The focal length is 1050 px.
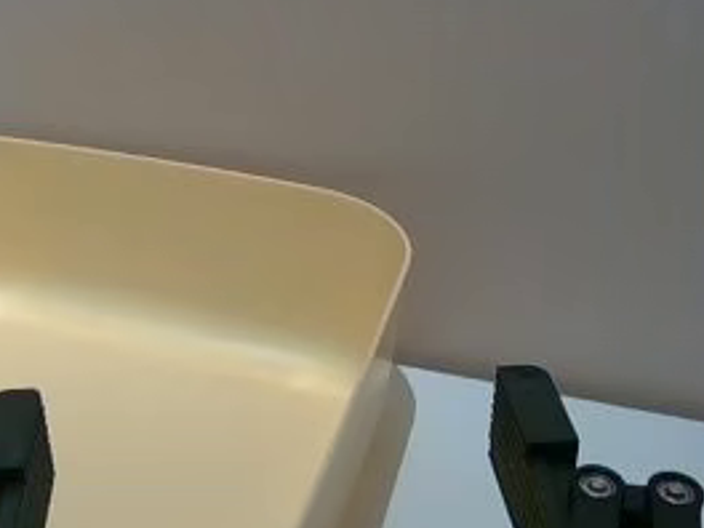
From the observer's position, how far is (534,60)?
15.56 inches

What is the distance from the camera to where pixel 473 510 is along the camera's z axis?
399mm

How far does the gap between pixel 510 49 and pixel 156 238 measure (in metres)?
0.171

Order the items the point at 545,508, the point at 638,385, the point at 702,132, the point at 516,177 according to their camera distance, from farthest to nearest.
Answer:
the point at 638,385 > the point at 516,177 > the point at 702,132 > the point at 545,508

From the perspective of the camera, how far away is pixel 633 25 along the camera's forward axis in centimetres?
38.1

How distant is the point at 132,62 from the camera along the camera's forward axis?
434 mm

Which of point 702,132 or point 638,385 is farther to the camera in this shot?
point 638,385

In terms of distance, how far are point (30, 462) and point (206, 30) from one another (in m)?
0.287

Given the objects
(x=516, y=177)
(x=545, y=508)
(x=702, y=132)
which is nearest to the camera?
(x=545, y=508)

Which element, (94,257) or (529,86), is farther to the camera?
(94,257)

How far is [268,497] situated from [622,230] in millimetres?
171

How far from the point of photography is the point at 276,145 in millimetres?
438

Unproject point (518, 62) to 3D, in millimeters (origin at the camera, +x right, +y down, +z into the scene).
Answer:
(62, -76, 397)

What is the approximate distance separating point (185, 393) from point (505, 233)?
148 millimetres

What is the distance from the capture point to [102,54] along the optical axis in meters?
0.435

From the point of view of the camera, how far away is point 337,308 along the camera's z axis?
44.4 centimetres

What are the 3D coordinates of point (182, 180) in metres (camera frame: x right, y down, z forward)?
(-0.072, -0.036, 0.440)

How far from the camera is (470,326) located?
460mm

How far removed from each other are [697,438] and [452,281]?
0.377ft

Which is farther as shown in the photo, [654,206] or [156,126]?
[156,126]

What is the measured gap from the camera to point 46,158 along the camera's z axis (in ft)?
1.477

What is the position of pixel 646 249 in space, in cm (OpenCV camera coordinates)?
(11.4, -0.6, 42.3)

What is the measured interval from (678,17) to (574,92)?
0.147 ft
